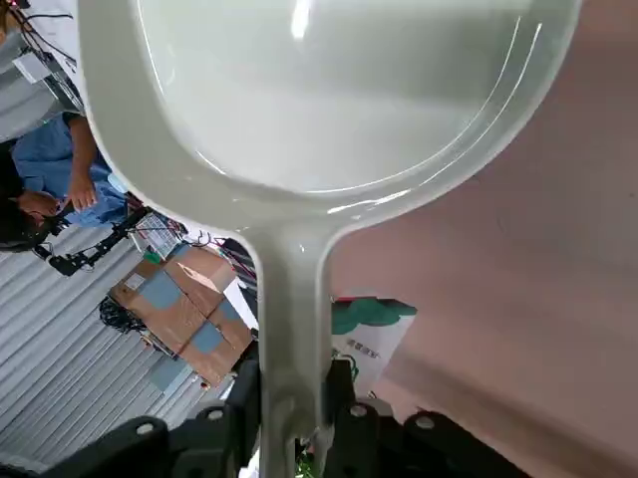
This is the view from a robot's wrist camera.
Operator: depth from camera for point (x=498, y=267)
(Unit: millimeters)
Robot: Roughly 565 millimeters.
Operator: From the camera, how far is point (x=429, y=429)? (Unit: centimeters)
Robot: Approximately 9.8 centimeters.
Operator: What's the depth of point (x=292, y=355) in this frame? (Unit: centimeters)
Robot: It's about 14.0 centimeters away.
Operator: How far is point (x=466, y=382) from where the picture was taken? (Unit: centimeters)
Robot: Around 91.2 centimeters.
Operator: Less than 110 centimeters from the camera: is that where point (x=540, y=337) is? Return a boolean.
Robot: true
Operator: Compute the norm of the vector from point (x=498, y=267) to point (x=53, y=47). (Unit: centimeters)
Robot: Approximately 109.7 centimeters.
